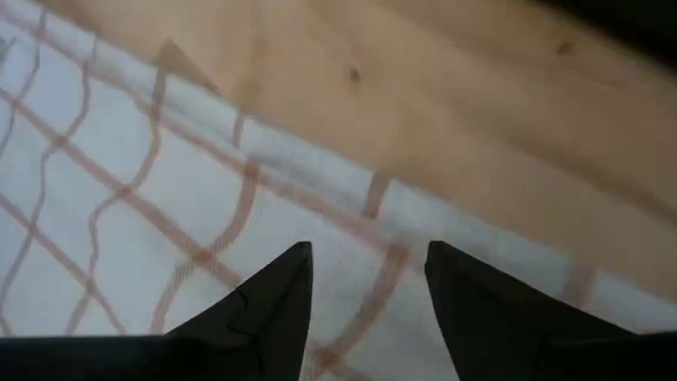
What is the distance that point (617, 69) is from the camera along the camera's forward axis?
111mm

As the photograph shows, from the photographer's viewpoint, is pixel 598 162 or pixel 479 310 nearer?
pixel 479 310

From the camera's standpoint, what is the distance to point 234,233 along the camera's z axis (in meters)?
0.166

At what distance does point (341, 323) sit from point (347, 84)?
3.62 inches

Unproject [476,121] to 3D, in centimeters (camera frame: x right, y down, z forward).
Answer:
(4.7, -2.4, 12.6)

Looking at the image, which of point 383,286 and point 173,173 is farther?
point 173,173

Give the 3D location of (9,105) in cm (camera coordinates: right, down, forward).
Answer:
(-22.6, -5.9, 25.6)

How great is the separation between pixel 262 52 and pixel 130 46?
0.311ft

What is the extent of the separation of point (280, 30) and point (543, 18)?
105 millimetres

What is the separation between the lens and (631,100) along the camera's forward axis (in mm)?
108

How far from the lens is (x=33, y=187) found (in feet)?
0.766

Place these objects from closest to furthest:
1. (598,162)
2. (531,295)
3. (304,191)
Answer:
(531,295) < (598,162) < (304,191)

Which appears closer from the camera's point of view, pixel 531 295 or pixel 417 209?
pixel 531 295

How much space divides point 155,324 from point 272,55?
5.43 inches

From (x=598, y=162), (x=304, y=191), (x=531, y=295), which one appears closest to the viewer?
(x=531, y=295)

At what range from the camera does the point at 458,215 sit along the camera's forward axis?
0.406 feet

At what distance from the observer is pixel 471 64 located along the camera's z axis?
130 millimetres

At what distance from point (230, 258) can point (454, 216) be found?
3.88 inches

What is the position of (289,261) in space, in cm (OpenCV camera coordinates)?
(-1.2, 1.7, 8.9)

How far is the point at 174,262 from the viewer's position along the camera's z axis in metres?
0.178

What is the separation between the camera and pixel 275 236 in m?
0.156

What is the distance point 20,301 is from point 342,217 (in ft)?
0.717

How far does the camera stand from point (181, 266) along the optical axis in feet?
0.577
